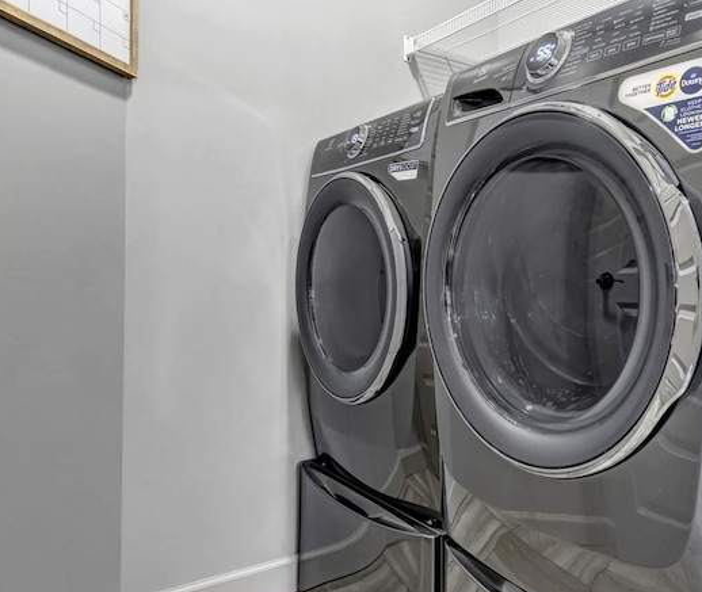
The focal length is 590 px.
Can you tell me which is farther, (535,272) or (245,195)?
(245,195)

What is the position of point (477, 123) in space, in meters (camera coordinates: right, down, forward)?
(0.24, -0.32, 1.10)

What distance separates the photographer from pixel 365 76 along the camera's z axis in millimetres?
1911

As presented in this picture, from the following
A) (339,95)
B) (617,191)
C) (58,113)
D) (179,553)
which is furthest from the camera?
(339,95)

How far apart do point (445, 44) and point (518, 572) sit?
1713mm

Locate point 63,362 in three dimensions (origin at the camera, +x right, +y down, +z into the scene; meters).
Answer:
(-0.62, 0.14, 1.26)

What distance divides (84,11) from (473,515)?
1.34 metres

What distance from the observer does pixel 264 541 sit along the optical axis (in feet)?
5.59

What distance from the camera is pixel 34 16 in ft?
3.83

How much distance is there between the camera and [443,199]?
1117 mm

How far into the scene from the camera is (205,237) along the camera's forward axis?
1.58 m

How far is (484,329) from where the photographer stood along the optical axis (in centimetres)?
111

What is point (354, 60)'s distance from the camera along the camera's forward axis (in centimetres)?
188

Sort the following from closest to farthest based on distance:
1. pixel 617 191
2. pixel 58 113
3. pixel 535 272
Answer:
pixel 617 191 < pixel 535 272 < pixel 58 113

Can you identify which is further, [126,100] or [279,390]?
[279,390]

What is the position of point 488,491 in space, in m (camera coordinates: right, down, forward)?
(0.25, 0.35, 1.07)

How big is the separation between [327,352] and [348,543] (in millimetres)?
486

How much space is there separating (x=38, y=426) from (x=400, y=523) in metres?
0.80

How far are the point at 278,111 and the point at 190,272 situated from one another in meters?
0.55

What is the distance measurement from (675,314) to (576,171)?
287 millimetres

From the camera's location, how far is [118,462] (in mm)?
1437

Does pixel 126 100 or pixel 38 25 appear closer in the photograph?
pixel 38 25

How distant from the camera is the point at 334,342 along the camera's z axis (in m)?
1.55
